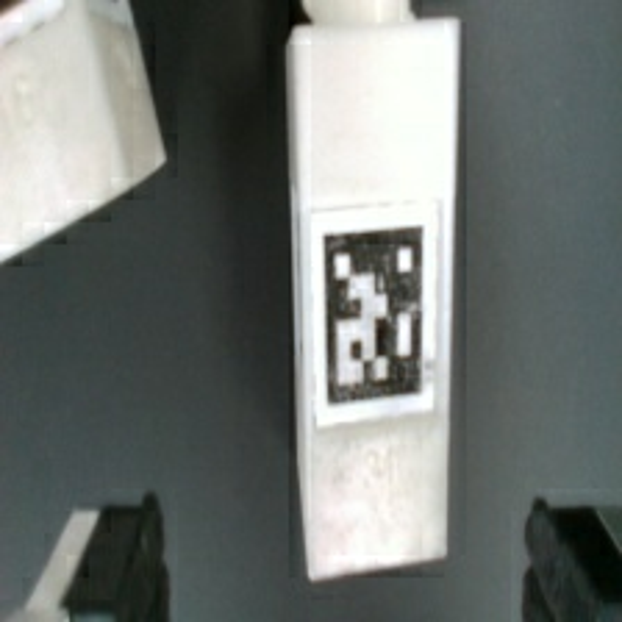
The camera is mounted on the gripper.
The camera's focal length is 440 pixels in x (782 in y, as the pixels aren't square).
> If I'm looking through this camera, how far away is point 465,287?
I'd say 11.9 centimetres.
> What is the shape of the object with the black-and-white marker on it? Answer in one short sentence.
It is a long, narrow block with flat sides.
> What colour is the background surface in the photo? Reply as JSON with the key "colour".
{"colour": "dark gray"}
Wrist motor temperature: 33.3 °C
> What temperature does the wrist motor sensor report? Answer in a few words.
33.3 °C
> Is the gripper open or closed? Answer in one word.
Open
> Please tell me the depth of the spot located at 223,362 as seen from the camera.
Somewhere near 11.5 centimetres.
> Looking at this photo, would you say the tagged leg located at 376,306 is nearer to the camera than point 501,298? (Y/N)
Y
